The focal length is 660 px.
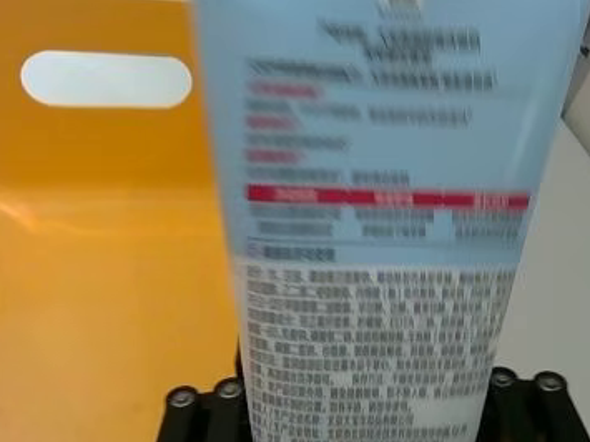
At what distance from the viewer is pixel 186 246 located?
335 mm

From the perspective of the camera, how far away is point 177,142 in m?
0.326

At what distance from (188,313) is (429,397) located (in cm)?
21.3

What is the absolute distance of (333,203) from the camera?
0.087 m

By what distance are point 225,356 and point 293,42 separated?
0.238 meters

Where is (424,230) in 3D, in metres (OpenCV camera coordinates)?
(0.018, 0.001, 0.090)

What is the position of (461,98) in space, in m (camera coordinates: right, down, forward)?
(0.020, -0.015, 0.079)

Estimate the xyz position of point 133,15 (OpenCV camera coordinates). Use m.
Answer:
(-0.067, -0.086, 0.285)

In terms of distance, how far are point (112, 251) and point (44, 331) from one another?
5.3 cm

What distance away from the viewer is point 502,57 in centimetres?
7.7

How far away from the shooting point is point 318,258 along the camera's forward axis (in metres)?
0.092

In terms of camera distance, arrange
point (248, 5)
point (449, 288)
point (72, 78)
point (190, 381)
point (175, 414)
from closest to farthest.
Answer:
point (248, 5)
point (449, 288)
point (175, 414)
point (190, 381)
point (72, 78)

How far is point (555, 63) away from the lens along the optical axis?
0.078 m

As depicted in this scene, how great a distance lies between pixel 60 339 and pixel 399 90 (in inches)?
9.62

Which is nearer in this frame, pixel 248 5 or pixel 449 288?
pixel 248 5

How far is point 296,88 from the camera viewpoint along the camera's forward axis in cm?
7.9

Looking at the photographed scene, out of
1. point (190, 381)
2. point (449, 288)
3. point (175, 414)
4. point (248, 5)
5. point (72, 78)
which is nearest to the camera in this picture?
point (248, 5)

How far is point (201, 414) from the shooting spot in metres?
0.141

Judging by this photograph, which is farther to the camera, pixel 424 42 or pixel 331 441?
pixel 331 441

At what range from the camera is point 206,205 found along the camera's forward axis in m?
0.353

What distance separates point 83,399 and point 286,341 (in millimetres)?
195

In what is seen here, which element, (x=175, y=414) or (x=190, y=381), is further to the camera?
(x=190, y=381)
